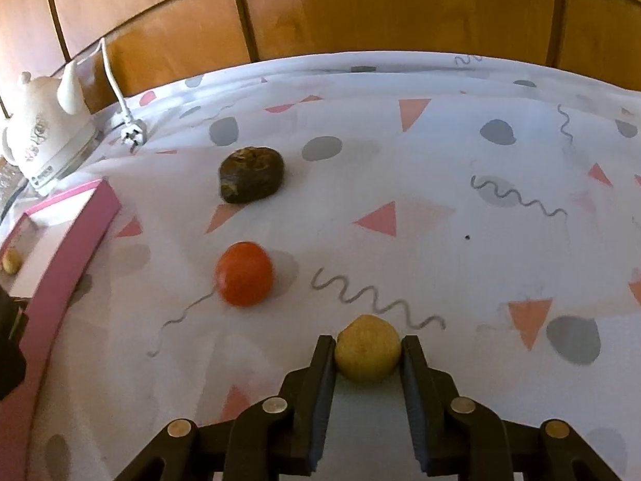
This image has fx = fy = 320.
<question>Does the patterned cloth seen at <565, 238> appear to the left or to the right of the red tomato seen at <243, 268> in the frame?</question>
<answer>right</answer>
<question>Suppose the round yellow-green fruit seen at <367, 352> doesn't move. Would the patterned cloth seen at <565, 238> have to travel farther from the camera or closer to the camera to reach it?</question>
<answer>closer</answer>
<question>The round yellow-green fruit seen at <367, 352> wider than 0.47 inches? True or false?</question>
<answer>true</answer>
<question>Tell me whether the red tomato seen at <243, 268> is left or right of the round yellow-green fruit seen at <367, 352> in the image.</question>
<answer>left</answer>
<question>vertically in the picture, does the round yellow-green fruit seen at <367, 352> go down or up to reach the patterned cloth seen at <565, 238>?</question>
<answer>up</answer>
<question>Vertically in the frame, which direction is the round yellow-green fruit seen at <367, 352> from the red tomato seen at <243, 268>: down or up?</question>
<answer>down</answer>
